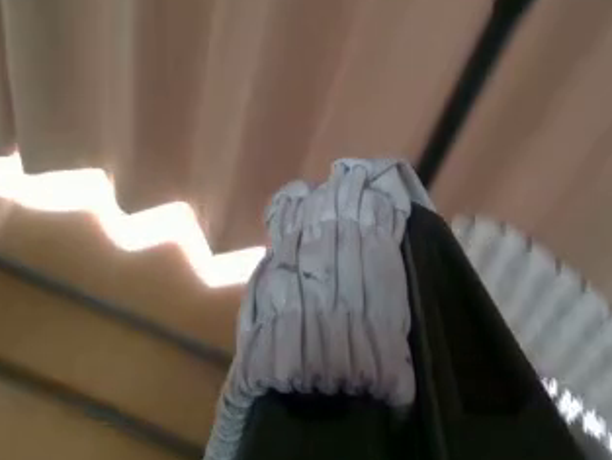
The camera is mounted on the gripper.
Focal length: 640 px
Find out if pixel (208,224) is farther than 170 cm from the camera No
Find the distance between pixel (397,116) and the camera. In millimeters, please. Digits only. 827
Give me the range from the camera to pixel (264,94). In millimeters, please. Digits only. 878
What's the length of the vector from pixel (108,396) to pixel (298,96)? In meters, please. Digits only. 0.516
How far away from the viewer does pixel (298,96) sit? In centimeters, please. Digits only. 88.7
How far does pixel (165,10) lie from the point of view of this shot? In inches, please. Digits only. 33.7
